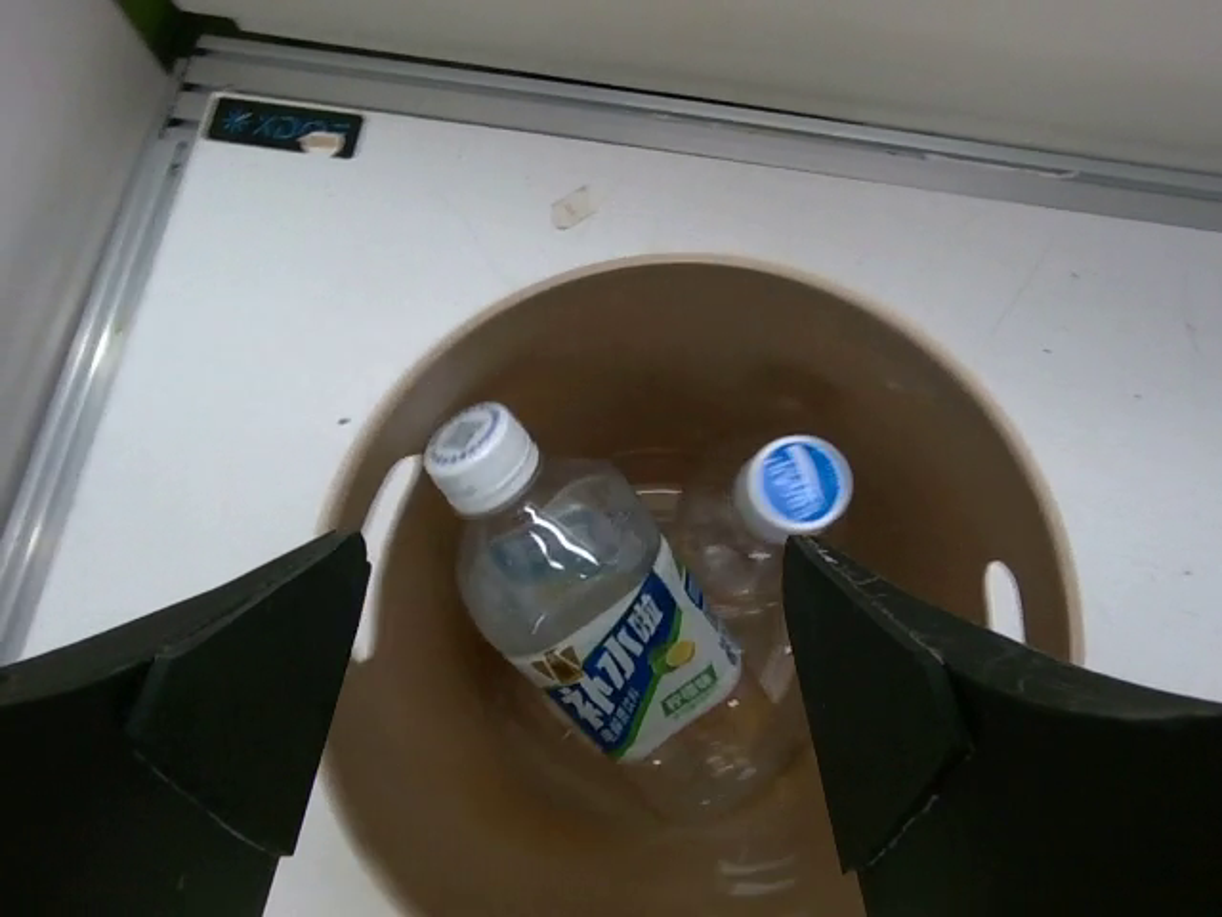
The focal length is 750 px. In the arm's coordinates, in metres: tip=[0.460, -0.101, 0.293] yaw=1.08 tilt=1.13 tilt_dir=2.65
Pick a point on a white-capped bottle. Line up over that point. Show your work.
White-capped bottle: pixel (590, 621)
Where the gripper would land: (584, 585)
Offset right in the picture ≈ 0.001 m
Offset up in the picture ≈ -0.011 m
Picture right, in the arm's axes = (cos(yaw), sin(yaw)) = (cos(1.08), sin(1.08)) = (0.471, 0.882)
Picture up, in the arm's axes = (-sin(yaw), cos(yaw)) = (-0.882, 0.471)
Move = offset right * picture right + offset up * picture up = 0.001 * (0.471, 0.882) + (-0.011) * (-0.882, 0.471) = (0.010, -0.004) m
Goal = tip + move = (0.460, -0.101) + (0.010, -0.004) = (0.470, -0.105) m
Length of the move = sqrt(0.010^2 + (-0.004)^2) = 0.011 m
Lined up before moving (within 0.02 m)? 0.011 < 0.02, so yes
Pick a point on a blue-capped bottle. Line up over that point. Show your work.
Blue-capped bottle: pixel (795, 482)
Where the gripper would land: (584, 585)
Offset right in the picture ≈ 0.059 m
Offset up in the picture ≈ 0.026 m
Picture right, in the arm's axes = (cos(yaw), sin(yaw)) = (cos(1.08), sin(1.08)) = (0.471, 0.882)
Picture up, in the arm's axes = (-sin(yaw), cos(yaw)) = (-0.882, 0.471)
Move = offset right * picture right + offset up * picture up = 0.059 * (0.471, 0.882) + 0.026 * (-0.882, 0.471) = (0.005, 0.064) m
Goal = tip + move = (0.460, -0.101) + (0.005, 0.064) = (0.465, -0.037) m
Length of the move = sqrt(0.005^2 + 0.064^2) = 0.064 m
Lined up before moving (within 0.02 m)? 0.064 >= 0.02, so no
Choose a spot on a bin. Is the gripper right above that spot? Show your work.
Bin: pixel (917, 440)
Where the gripper would land: (584, 585)
Offset right in the picture ≈ 0.096 m
Offset up in the picture ≈ 0.040 m
Picture right, in the arm's axes = (cos(yaw), sin(yaw)) = (cos(1.08), sin(1.08)) = (0.471, 0.882)
Picture up, in the arm's axes = (-sin(yaw), cos(yaw)) = (-0.882, 0.471)
Move = offset right * picture right + offset up * picture up = 0.096 * (0.471, 0.882) + 0.040 * (-0.882, 0.471) = (0.010, 0.104) m
Goal = tip + move = (0.460, -0.101) + (0.010, 0.104) = (0.470, 0.003) m
Length of the move = sqrt(0.010^2 + 0.104^2) = 0.104 m
Lined up (within 0.02 m)? 0.104 >= 0.02, so no
